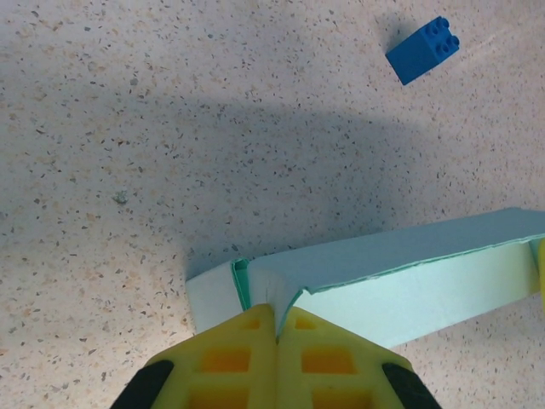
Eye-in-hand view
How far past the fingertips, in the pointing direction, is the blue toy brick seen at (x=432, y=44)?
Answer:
Roughly 21.9 centimetres.
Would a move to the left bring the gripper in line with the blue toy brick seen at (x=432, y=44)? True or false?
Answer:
False.
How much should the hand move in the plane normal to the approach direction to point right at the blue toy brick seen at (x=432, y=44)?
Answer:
11.9 centimetres to the right and 6.7 centimetres up.
